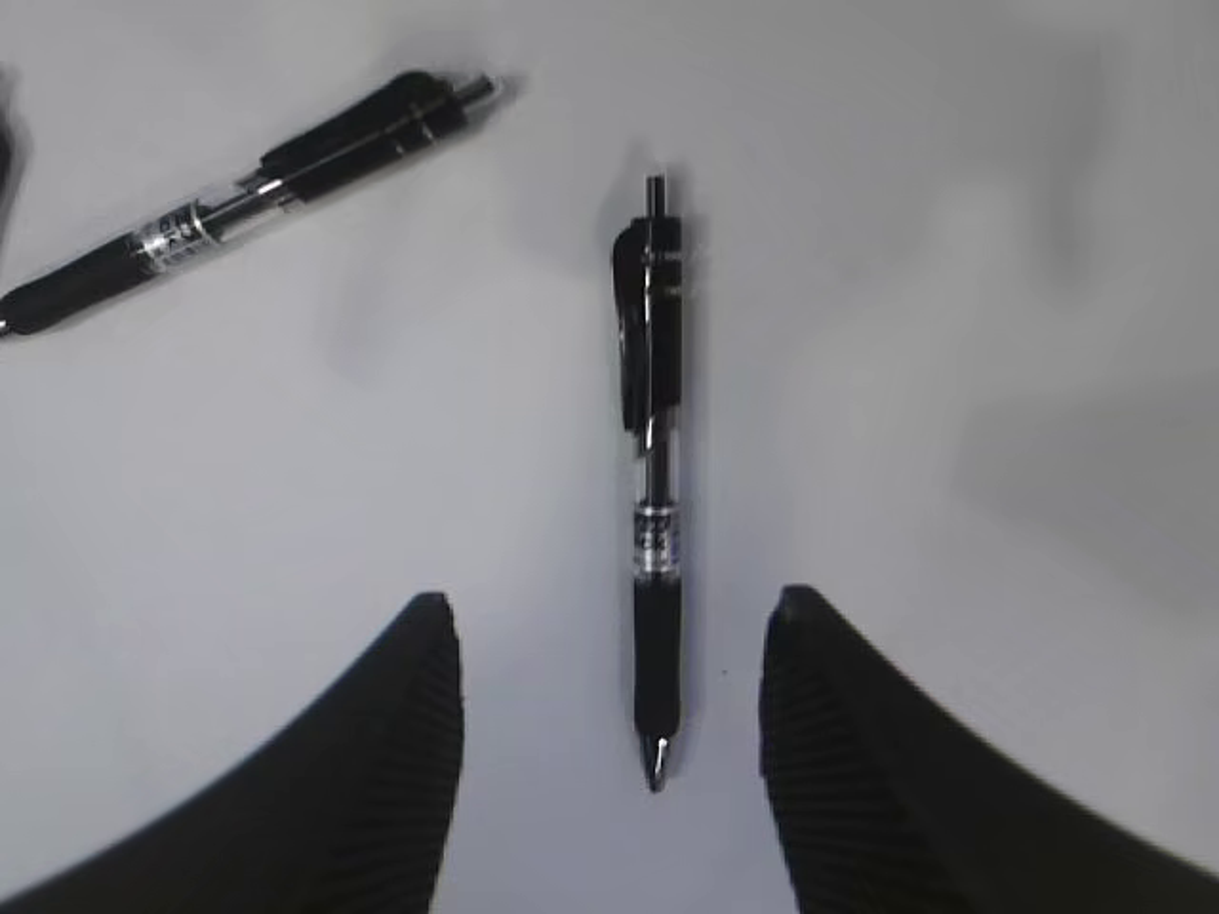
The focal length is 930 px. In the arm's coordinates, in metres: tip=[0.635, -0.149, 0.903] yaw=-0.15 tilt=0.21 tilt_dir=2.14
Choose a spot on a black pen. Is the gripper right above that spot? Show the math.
Black pen: at (656, 476)
Going straight down, the gripper lands at: (655, 420)
Error right in the picture ≈ 0.000 m
Error up in the picture ≈ -0.013 m
Picture right, in the arm's axes = (cos(yaw), sin(yaw)) = (cos(-0.15), sin(-0.15)) = (0.989, -0.149)
Picture up, in the arm's axes = (-sin(yaw), cos(yaw)) = (0.149, 0.989)
Move = error right · picture right + error up · picture up = 0.000 · (0.989, -0.149) + (-0.013) · (0.149, 0.989) = (-0.002, -0.013) m
New position = tip + move = (0.635, -0.149) + (-0.002, -0.013) = (0.633, -0.162) m
Distance to move = √((-0.002)² + (-0.013)²) = 0.013 m
Lined up (within 0.02 m)? 0.013 < 0.02, so yes
